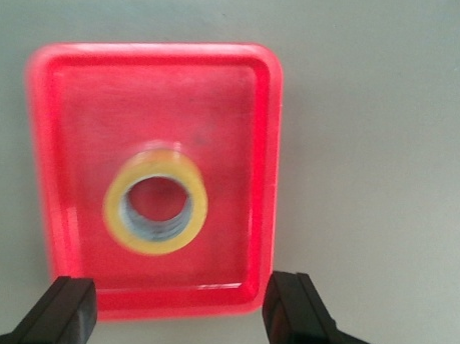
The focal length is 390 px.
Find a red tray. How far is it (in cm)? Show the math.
Location: (157, 130)
Edge pixels: (154, 44), (154, 317)
Apparent size = 317 - 44 = 273 px
Physical size ≈ 33.2 cm
Depth = focal length * physical size / apparent size = 390 * 33.2 / 273 = 47.4 cm
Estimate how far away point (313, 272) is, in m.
0.524
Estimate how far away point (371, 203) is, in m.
0.501
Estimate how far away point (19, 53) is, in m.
0.417
